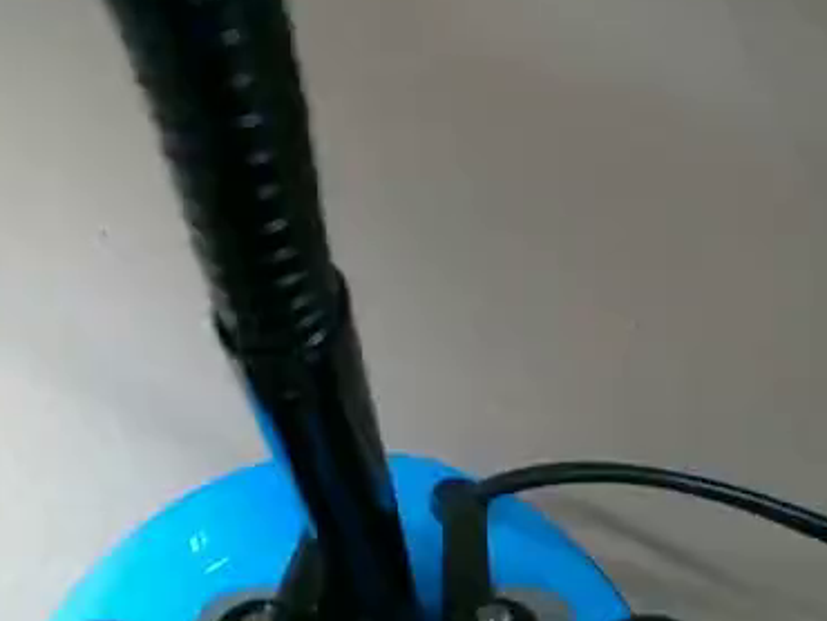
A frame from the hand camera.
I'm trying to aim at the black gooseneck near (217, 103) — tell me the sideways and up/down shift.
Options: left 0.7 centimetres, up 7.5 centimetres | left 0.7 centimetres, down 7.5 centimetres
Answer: left 0.7 centimetres, up 7.5 centimetres
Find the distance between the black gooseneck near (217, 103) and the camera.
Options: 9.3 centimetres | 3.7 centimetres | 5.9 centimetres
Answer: 5.9 centimetres
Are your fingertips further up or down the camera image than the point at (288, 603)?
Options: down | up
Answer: up
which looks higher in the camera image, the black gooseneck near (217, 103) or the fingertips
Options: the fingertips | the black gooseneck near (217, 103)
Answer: the black gooseneck near (217, 103)
